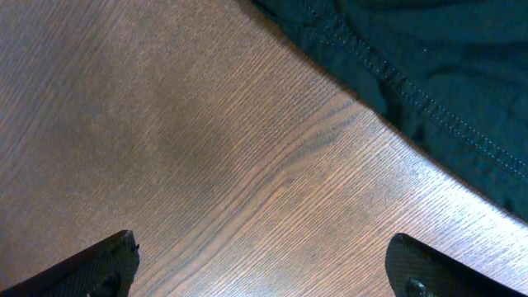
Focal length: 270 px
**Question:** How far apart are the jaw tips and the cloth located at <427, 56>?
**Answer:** about 162 millimeters

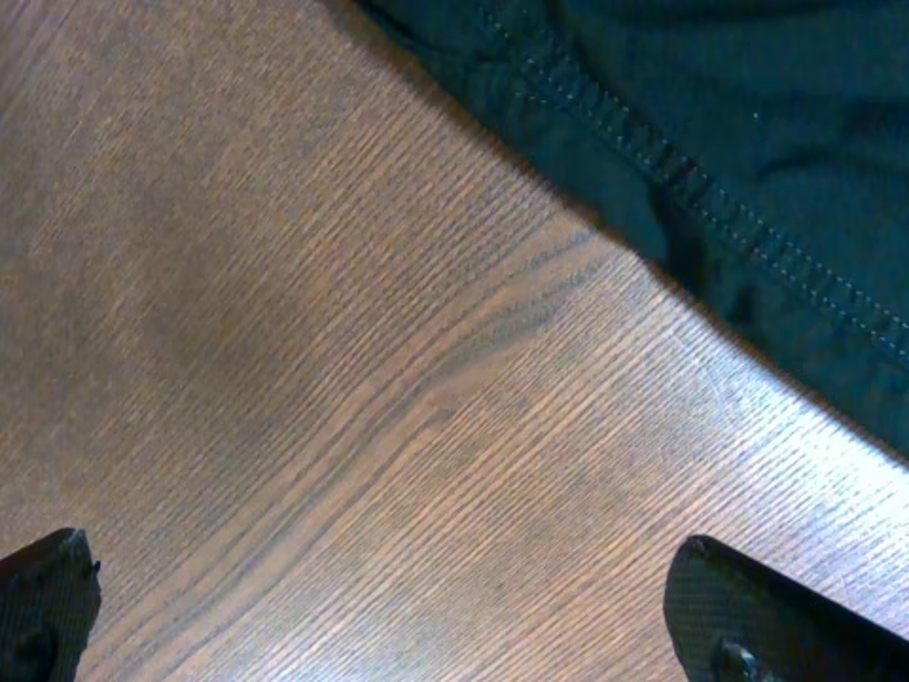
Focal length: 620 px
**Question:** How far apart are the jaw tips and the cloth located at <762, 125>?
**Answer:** about 162 millimeters

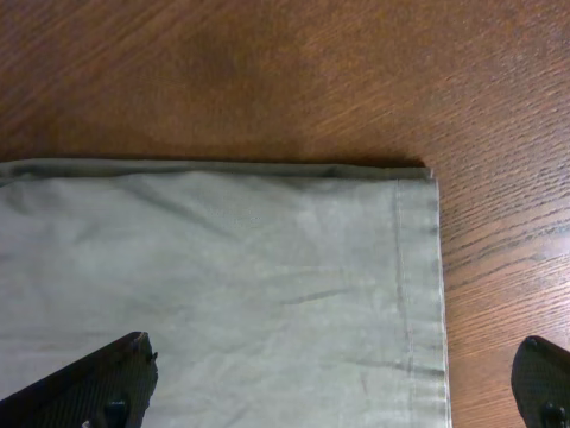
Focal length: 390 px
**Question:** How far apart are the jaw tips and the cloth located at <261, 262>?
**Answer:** about 122 millimeters

